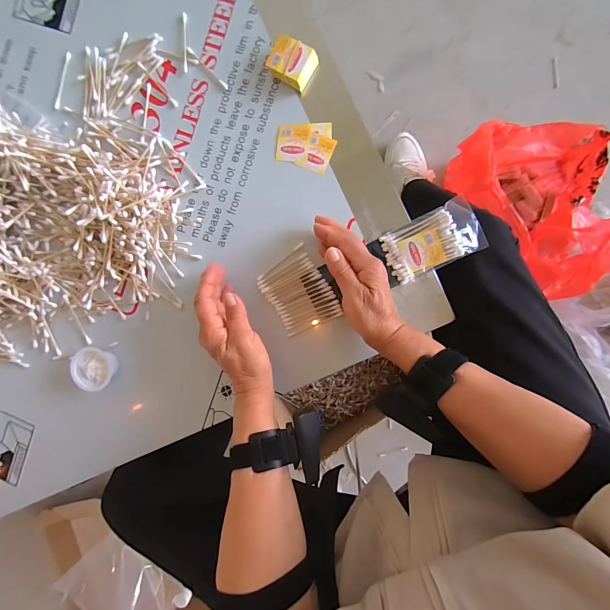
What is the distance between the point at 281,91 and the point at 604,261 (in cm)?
58.2

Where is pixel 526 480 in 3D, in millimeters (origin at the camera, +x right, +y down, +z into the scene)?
(171, 136, 250)

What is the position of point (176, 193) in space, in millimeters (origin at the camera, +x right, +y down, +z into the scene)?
(-162, -141, 409)

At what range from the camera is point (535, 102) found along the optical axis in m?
0.78

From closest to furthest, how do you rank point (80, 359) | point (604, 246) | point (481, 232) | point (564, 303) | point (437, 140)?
point (481, 232) → point (80, 359) → point (604, 246) → point (564, 303) → point (437, 140)

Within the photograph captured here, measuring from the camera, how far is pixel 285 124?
0.39 metres

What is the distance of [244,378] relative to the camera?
332 mm

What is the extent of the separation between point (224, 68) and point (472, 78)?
0.72 metres

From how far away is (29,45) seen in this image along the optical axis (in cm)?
42.8

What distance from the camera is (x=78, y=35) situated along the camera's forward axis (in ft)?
1.39

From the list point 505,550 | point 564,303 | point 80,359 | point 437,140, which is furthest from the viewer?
point 437,140

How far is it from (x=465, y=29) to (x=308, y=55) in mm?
719

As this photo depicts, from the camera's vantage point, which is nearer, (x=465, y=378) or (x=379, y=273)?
(x=465, y=378)

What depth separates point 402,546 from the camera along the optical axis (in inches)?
10.70

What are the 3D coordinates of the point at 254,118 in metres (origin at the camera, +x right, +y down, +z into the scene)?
(-0.063, -0.231, 0.401)

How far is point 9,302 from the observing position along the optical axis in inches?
16.68

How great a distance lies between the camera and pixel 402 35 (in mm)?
804

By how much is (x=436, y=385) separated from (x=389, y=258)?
0.16 m

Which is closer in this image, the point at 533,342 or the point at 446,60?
the point at 533,342

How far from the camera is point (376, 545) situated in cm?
28.8

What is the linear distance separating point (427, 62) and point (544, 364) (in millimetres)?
797

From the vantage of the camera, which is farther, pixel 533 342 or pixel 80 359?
pixel 80 359

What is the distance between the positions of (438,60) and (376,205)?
0.68 meters
